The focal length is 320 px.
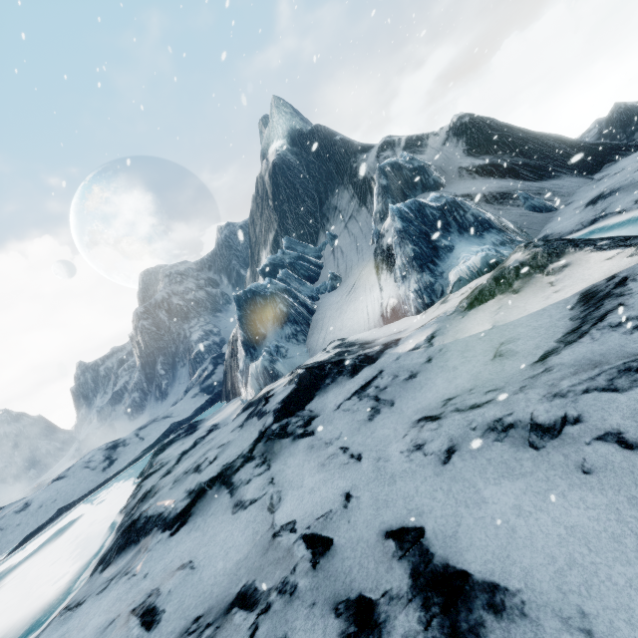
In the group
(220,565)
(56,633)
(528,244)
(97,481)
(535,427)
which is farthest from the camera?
(97,481)

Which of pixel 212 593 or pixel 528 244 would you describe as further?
pixel 528 244

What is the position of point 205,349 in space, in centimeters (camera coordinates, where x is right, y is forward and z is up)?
(-1925, 5428, -517)

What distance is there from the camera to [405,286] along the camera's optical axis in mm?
17828

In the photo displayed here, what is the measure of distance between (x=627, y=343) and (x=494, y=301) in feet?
17.6

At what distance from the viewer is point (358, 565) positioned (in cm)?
410

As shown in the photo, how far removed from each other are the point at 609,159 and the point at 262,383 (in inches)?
1164

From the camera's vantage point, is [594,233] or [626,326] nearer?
[626,326]

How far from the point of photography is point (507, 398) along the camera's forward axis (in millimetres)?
5508

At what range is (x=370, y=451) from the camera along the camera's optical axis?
21.8ft

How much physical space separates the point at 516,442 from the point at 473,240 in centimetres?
1459

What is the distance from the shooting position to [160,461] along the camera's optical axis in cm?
1975

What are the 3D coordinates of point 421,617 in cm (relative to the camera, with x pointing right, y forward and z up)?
(100, 311, -291)

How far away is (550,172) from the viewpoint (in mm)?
22500

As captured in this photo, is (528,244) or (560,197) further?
(560,197)

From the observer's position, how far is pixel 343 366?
479 inches

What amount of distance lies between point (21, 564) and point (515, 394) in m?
27.4

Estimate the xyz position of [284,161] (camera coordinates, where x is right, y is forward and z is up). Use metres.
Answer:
(-4.76, 44.16, 21.73)

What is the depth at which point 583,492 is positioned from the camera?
11.5 feet

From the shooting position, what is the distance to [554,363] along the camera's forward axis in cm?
557

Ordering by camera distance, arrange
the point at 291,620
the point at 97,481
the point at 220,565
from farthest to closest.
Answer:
the point at 97,481
the point at 220,565
the point at 291,620

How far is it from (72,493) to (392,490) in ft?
122

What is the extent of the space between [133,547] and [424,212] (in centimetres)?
2051
